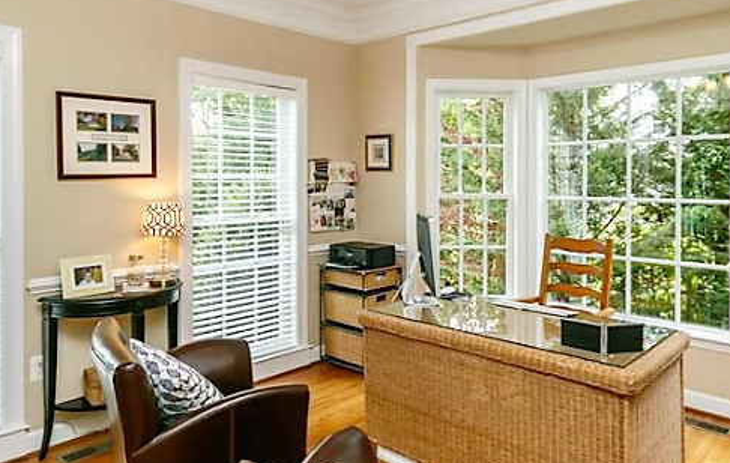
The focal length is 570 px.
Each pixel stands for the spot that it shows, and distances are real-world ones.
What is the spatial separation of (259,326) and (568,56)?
2.97 m

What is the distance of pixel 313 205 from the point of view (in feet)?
14.6

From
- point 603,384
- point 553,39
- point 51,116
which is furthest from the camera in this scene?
point 553,39

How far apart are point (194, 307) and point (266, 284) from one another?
600 millimetres

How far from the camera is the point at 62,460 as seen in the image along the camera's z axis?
3.03 meters

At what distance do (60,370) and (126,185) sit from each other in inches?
42.4

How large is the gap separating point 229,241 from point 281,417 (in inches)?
77.0

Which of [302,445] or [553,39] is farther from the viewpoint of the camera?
[553,39]

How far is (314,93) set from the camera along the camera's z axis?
439cm

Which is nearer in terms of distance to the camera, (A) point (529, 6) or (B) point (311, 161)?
(A) point (529, 6)

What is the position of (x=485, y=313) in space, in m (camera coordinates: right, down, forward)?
(0.59, 0.39, 2.78)

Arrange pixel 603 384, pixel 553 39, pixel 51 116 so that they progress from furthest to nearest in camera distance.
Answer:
1. pixel 553 39
2. pixel 51 116
3. pixel 603 384

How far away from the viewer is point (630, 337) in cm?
217

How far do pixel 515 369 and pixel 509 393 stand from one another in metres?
0.11

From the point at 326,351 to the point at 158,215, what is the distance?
5.82ft

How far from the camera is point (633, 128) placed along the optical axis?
12.5ft

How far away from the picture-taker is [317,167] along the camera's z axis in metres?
4.46

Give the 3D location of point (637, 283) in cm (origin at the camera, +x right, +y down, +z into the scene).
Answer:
(186, 35, 386)

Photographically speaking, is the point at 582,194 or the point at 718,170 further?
the point at 582,194

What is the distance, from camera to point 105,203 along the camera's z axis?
334 cm

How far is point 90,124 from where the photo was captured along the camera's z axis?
127 inches

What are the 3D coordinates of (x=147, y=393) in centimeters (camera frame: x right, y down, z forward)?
(-72, 53, 196)

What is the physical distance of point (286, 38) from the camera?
4.16 m
